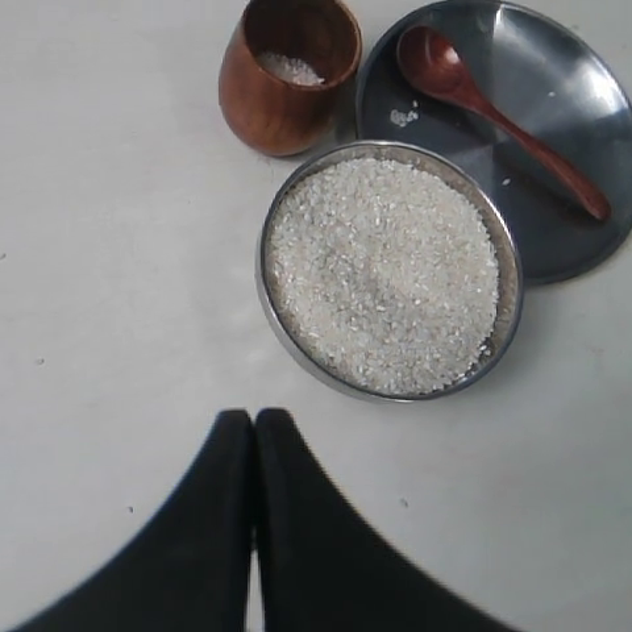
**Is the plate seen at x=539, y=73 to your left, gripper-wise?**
no

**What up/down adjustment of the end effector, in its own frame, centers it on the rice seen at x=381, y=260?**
down by 3 cm

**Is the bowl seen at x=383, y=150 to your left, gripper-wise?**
no

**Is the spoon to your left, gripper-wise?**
no

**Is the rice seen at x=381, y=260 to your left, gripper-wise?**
no

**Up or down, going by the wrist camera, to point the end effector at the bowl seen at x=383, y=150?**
up

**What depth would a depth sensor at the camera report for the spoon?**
43 cm

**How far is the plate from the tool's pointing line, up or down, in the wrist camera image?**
up by 5 cm

